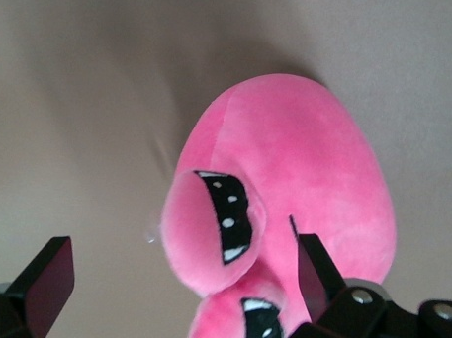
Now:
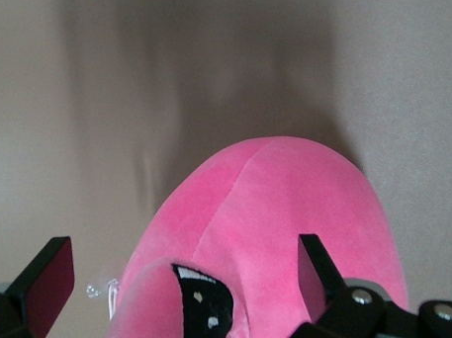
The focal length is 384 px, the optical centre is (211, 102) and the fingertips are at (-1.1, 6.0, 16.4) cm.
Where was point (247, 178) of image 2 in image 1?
[233, 107]
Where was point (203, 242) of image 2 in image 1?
[213, 159]
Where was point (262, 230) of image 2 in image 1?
[252, 137]
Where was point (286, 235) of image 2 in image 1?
[272, 134]
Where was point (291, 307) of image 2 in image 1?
[287, 181]
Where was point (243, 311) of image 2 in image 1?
[254, 192]
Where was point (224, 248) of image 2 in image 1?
[228, 158]
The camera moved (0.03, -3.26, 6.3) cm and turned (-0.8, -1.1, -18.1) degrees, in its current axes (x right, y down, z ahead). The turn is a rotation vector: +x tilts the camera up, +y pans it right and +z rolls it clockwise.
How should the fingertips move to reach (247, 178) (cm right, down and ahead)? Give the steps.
Same point in image 1: (233, 107)
Lens distortion: small
Corrected for the turn = (233, 107) rotated by (0.8, 1.1, 18.1) degrees = (238, 109)
Disparity in y = 109 - 178 = -69 px
Pixels from centre = 109 - 102 = 7 px
Depth = (focal length * move down - pixels from centre * move ahead) / disparity = (384 * (-3.26) - 7 * 6.3) / (-69) = (-1251.84 - 44.1) / (-69) = -1295.94 / (-69) = 18.8 cm
Right of the camera = (x - centre x) * depth / focal length = (247 - 211) * 18.8 / 384 = 1.8 cm
Down from the camera = (y - centre y) * depth / focal length = (178 - 102) * 18.8 / 384 = 3.7 cm
Offset = (right, down, depth) - fingertips = (1.8, 3.7, 18.8) - (-1.1, 6.0, 16.4) = (2.9, -2.3, 2.4) cm
Is that point where the fingertips would close? no
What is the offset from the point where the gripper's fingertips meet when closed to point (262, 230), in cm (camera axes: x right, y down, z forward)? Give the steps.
Same point in image 1: (252, 137)
Lens distortion: small
Corrected for the turn = (252, 137) rotated by (0.8, 1.1, 18.1) degrees = (247, 144)
Disparity in y = 144 - 230 = -86 px
Pixels from centre = 144 - 102 = 42 px
Depth = (focal length * move down - pixels from centre * move ahead) / disparity = (384 * (-3.26) - 42 * 6.3) / (-86) = (-1251.84 - 264.6) / (-86) = -1516.44 / (-86) = 17.6 cm
Right of the camera = (x - centre x) * depth / focal length = (262 - 211) * 17.6 / 384 = 2.3 cm
Down from the camera = (y - centre y) * depth / focal length = (230 - 102) * 17.6 / 384 = 5.9 cm
Offset = (right, down, depth) - fingertips = (2.3, 5.9, 17.6) - (-1.1, 6.0, 16.4) = (3.4, -0.1, 1.2) cm
Is that point where the fingertips would close? maybe
